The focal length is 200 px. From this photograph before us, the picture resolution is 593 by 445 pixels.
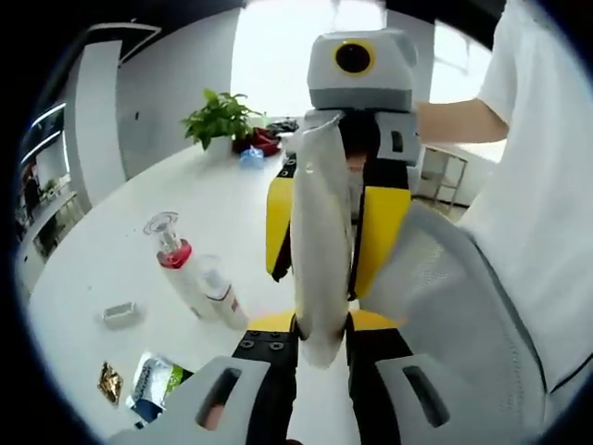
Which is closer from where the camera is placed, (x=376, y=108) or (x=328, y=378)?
(x=376, y=108)

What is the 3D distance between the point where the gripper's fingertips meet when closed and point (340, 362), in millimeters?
150

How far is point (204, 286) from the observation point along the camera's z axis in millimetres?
175

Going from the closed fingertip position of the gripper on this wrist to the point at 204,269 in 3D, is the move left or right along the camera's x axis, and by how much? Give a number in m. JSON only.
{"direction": "left", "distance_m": 0.108}

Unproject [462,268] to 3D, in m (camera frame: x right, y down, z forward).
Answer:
(0.176, 0.047, 0.183)

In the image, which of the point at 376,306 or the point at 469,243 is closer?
the point at 469,243

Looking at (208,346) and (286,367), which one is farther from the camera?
(208,346)

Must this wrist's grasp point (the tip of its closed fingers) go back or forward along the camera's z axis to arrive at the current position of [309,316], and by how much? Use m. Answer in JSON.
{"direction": "back", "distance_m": 0.031}

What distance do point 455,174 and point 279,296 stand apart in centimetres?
253.4

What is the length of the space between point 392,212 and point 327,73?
0.10 meters

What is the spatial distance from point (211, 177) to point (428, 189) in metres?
2.56

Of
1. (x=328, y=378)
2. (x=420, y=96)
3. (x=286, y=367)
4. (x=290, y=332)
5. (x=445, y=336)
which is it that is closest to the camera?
(x=286, y=367)

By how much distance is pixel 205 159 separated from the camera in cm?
89.2

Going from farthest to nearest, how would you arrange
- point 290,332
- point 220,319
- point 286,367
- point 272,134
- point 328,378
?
point 272,134 > point 220,319 > point 328,378 > point 290,332 > point 286,367

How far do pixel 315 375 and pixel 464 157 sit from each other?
2676mm

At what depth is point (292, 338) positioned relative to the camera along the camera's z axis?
3.31 inches

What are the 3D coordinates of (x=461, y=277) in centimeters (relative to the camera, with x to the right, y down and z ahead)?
(17.3, 5.8, 18.0)

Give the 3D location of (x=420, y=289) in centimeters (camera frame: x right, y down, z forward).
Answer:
(13.8, 8.0, 22.4)

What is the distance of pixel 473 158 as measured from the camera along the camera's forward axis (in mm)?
1795

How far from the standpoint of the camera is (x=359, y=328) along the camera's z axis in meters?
0.09

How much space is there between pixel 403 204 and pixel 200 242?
40.8 cm

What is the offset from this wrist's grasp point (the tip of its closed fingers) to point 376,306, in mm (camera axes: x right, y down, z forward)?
(93, 64, 141)

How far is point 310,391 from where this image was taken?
17.3 cm

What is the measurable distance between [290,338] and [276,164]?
81.3cm

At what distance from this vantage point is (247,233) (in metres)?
0.41

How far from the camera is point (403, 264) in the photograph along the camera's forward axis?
0.864ft

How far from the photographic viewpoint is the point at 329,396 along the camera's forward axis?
0.17 meters
